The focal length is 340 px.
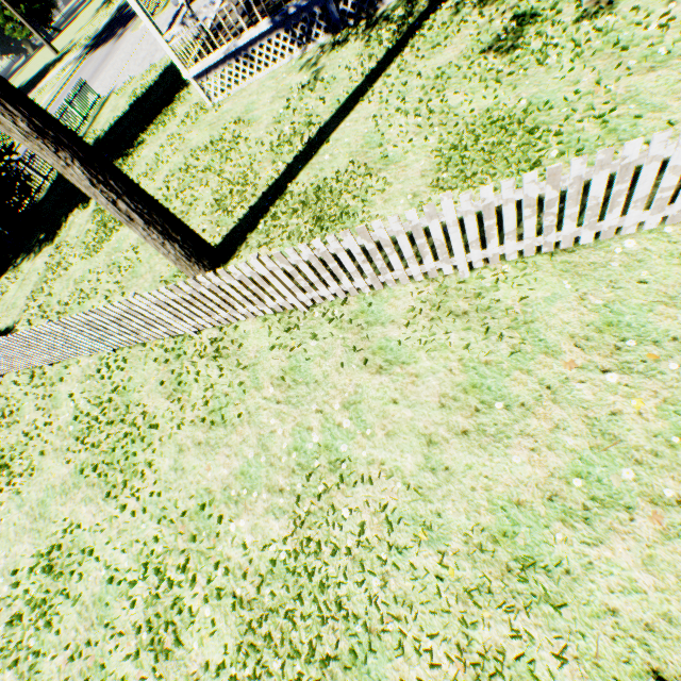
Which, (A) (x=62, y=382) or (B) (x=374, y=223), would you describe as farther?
(A) (x=62, y=382)

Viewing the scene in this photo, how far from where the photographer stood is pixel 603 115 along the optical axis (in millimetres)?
4727

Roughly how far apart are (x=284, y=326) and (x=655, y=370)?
4688 mm

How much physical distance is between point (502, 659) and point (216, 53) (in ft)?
48.3

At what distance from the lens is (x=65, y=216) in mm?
13688

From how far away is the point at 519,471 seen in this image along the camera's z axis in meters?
3.41

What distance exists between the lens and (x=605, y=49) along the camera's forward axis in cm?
527

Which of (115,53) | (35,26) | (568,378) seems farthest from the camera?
(35,26)

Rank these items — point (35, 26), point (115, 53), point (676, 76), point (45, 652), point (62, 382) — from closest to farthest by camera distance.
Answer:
point (676, 76) < point (45, 652) < point (62, 382) < point (115, 53) < point (35, 26)

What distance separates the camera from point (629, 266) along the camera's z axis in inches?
149

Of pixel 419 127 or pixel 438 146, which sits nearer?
pixel 438 146

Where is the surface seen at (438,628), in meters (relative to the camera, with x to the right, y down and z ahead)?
(0.91, 2.67, 3.16)

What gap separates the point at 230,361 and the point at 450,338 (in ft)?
12.1

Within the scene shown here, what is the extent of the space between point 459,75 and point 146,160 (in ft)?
36.4

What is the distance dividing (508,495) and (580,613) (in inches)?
38.0

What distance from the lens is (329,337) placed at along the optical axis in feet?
17.0

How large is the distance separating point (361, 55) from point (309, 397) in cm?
886

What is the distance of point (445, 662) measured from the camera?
3035 millimetres

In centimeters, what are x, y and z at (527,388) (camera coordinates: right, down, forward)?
(203, 53, 370)

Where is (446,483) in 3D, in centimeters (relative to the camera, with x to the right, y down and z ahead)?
(113, 153, 364)

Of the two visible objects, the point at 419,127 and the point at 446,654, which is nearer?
the point at 446,654

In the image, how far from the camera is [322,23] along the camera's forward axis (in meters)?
9.73

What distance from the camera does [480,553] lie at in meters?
3.26
